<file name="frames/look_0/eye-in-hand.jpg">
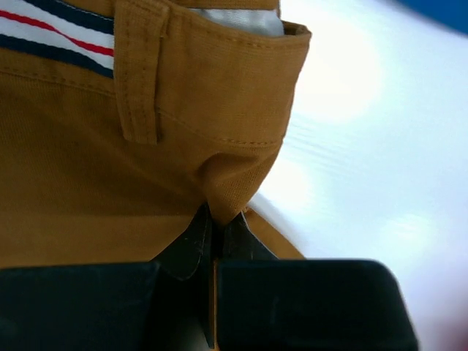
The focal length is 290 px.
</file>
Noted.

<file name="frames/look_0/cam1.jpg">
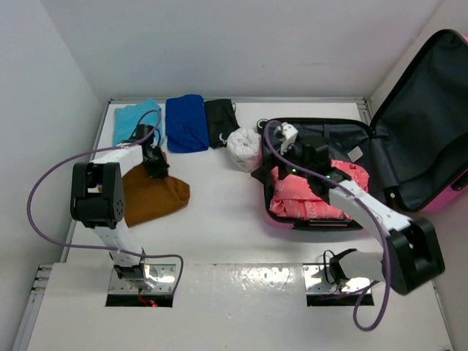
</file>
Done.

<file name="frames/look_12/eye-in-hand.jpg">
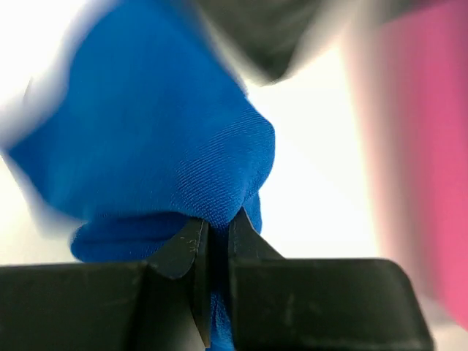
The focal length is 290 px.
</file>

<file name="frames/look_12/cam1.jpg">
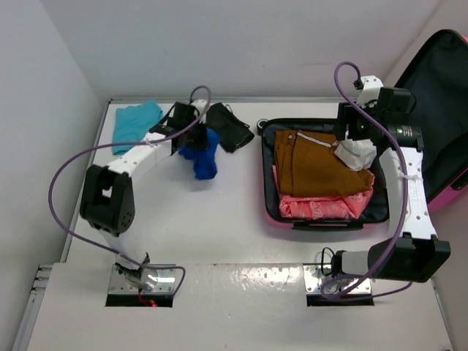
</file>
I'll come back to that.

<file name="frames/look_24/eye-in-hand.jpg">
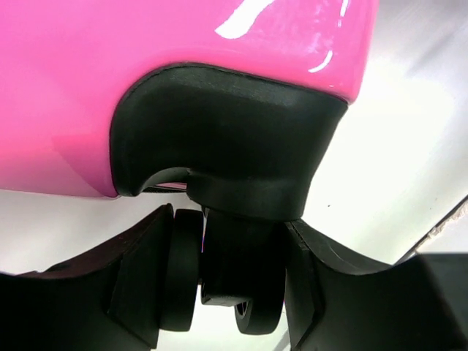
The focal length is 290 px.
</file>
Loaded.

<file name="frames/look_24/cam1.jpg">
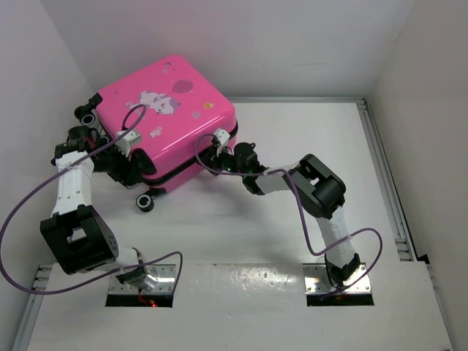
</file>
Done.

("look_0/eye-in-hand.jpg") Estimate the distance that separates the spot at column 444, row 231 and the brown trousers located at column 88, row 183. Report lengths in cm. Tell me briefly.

Around 26.4 centimeters, point to point.

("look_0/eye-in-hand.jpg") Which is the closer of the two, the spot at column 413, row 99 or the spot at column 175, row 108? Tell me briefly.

I'd say the spot at column 175, row 108.

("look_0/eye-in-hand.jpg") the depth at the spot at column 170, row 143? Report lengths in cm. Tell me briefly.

It's 13.1 centimeters away.

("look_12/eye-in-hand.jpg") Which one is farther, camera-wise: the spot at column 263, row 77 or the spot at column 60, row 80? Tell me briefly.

It would be the spot at column 263, row 77.

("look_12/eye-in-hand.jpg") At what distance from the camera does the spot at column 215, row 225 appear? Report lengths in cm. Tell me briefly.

About 11.0 centimeters from the camera.

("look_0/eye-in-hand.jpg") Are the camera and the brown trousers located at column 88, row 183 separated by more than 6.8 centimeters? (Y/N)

Y

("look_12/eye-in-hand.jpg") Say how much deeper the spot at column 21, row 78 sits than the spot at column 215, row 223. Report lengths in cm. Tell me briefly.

Close to 11.1 centimeters.

